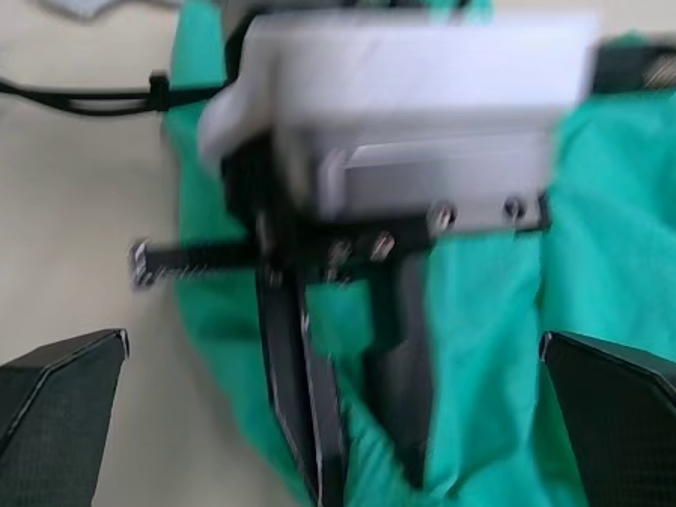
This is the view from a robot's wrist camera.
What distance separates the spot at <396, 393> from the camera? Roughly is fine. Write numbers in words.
Fourteen centimetres
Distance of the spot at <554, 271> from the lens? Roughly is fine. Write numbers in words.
Twenty-four centimetres
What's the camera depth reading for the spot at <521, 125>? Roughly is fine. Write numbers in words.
Eleven centimetres
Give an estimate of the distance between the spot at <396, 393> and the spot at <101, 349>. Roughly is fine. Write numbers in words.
Eight centimetres
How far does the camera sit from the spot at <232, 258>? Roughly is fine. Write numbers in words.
Sixteen centimetres
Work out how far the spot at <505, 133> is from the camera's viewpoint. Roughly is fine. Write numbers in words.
Eleven centimetres
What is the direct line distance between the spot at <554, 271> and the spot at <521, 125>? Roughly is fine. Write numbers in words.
Fourteen centimetres
